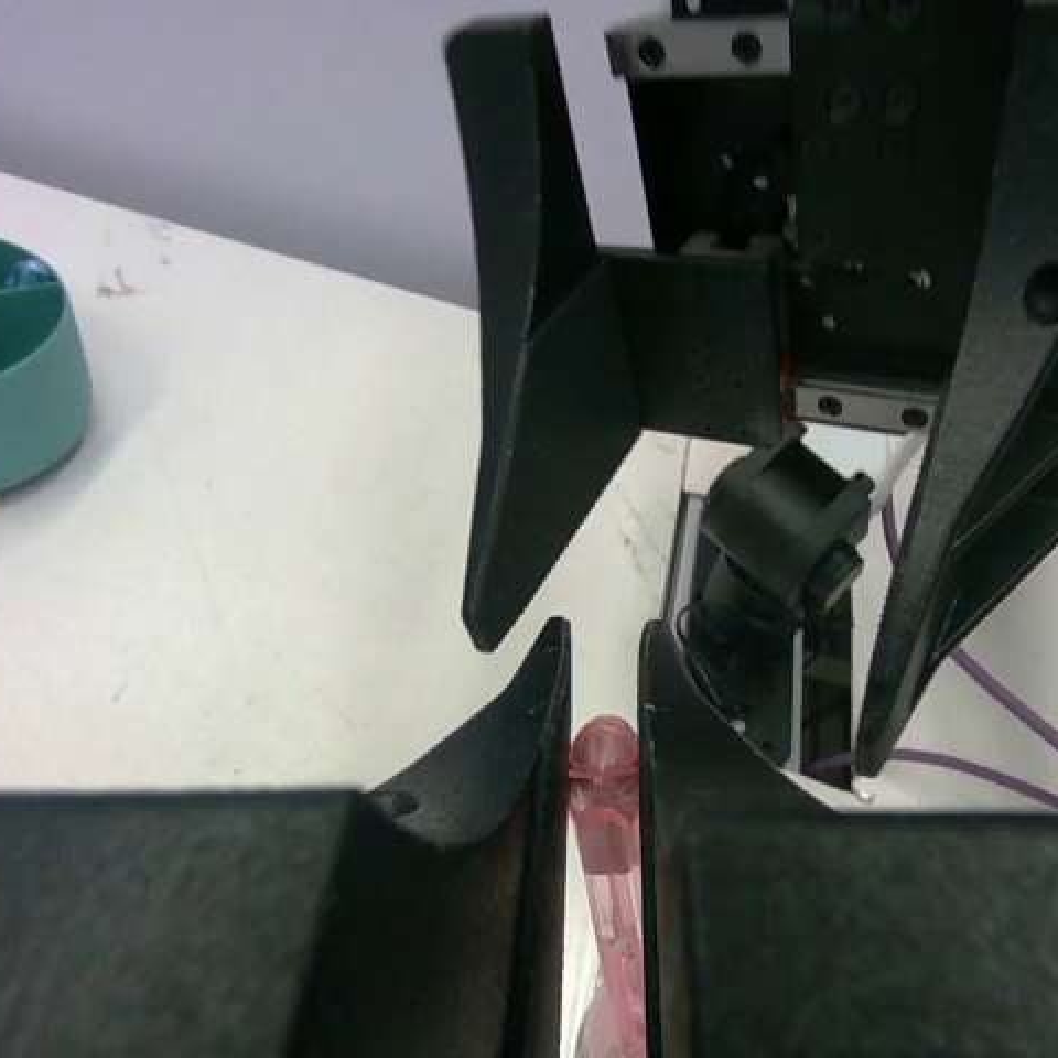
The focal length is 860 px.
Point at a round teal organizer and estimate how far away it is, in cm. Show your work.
Position in the image: (14, 287)
Edge pixels: (12, 245), (12, 486)
Span in pixels = 486 − 245 = 241 px
True span ≈ 14.3 cm
Distance = focal length × true span ÷ span in pixels = 860 × 14.3 ÷ 241 = 51.0 cm
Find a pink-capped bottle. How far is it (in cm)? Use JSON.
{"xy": [602, 748], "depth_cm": 13.1}
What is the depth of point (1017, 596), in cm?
64.2
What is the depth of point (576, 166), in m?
0.17
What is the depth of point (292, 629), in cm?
48.6
